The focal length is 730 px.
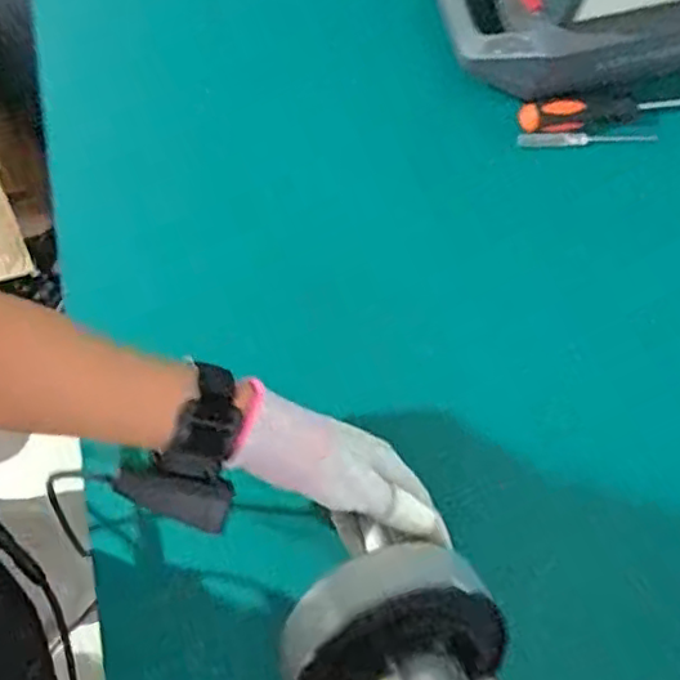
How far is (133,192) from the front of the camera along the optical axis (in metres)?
0.79

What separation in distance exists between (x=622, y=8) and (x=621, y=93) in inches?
3.33

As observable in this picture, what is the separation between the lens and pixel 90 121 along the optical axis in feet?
2.39

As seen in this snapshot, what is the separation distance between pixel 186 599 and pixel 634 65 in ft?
1.73

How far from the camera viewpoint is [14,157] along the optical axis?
105.5cm

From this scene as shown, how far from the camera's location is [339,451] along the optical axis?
42.5 centimetres

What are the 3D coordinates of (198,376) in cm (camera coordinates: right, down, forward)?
(-7.8, 1.8, 38.9)

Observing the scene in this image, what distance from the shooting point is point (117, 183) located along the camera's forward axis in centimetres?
78.0

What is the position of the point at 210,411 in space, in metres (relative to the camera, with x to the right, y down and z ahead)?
(-0.073, 0.037, 0.395)

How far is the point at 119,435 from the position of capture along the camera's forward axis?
1.268ft

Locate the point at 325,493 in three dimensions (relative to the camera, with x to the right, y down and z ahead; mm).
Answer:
(-12, 86, 429)

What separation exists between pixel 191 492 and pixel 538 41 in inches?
16.41

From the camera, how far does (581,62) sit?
57.0cm

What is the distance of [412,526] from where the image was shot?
443mm

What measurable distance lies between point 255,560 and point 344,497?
0.14m

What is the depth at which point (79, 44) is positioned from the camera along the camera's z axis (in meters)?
0.67

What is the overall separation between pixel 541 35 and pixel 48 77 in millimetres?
457
